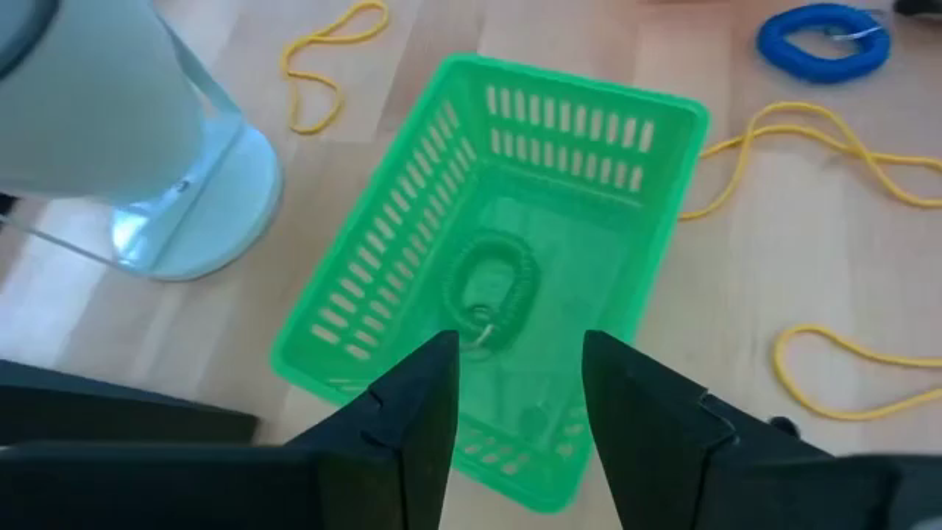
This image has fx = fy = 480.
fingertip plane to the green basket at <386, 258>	9.8 cm
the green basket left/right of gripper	left
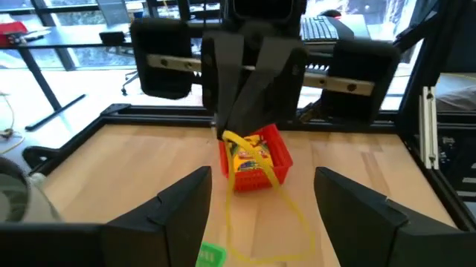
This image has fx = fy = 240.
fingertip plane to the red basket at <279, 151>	29.6 cm
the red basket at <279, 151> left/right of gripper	right
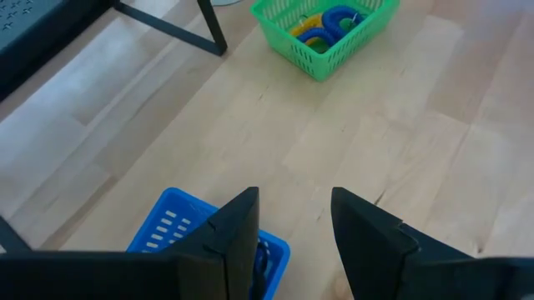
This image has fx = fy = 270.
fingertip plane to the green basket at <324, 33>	22.7 cm
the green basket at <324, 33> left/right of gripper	right
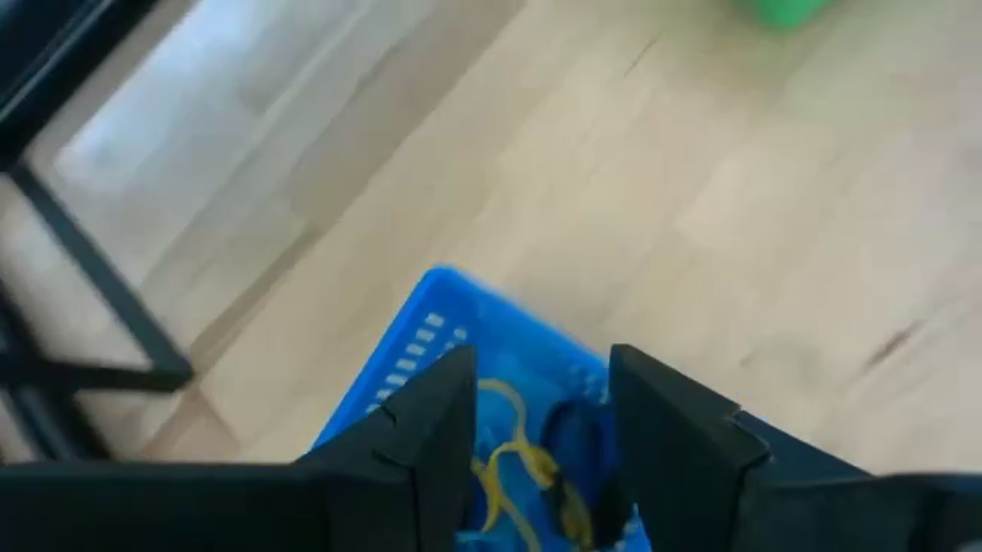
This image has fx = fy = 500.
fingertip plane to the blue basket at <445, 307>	8.7 cm
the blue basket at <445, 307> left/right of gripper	left
